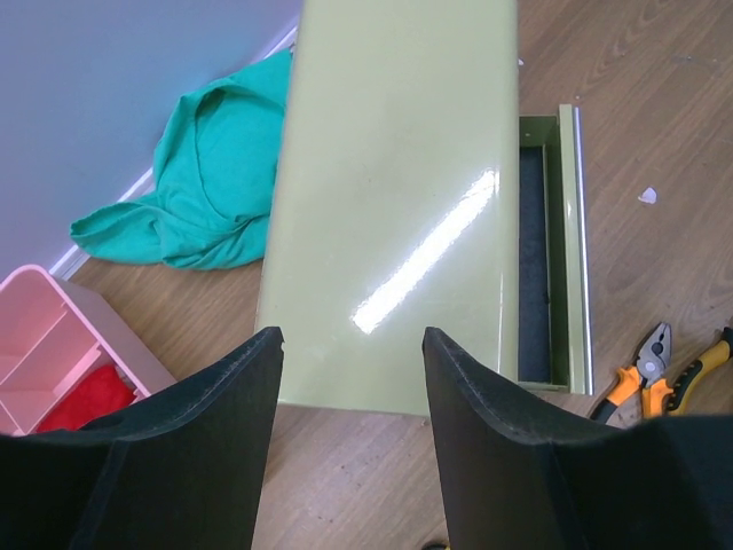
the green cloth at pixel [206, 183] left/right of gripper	Left.
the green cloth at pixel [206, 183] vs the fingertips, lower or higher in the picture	Higher.
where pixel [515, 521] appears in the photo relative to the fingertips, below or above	Below.
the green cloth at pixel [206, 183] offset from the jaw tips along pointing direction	29 centimeters.
